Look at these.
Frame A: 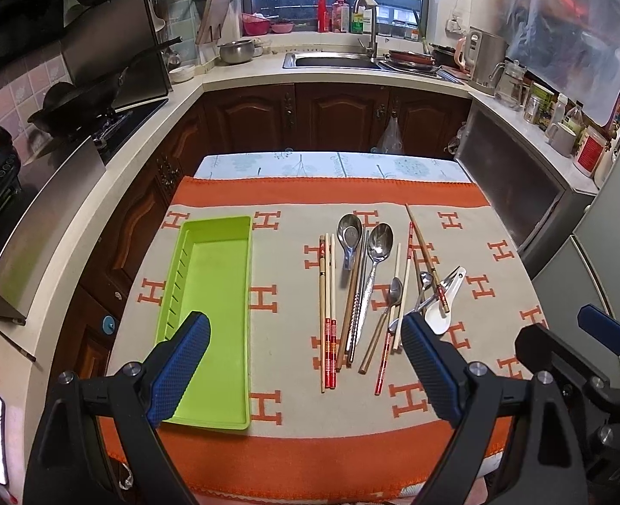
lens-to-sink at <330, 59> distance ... 38.6 inches
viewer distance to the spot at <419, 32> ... 40.9 inches
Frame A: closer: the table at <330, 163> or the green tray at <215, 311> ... the green tray
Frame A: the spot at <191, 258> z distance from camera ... 15.8 inches
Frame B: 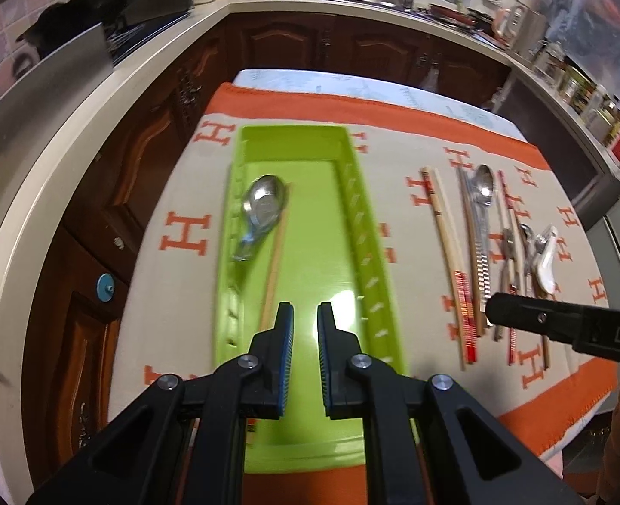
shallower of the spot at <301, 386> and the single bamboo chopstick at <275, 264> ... the spot at <301, 386>
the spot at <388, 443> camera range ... 1.9 inches
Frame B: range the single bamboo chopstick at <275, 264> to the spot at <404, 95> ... 16.9 inches
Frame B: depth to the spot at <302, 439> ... 6.3 inches
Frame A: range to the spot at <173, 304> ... 12.8 inches
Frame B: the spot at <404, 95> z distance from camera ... 16.8 inches
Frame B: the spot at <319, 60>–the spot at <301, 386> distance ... 37.0 inches
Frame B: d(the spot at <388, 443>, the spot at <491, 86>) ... 49.7 inches
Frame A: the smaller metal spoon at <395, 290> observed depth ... 14.2 inches
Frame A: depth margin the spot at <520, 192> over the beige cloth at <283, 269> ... 10.6 inches
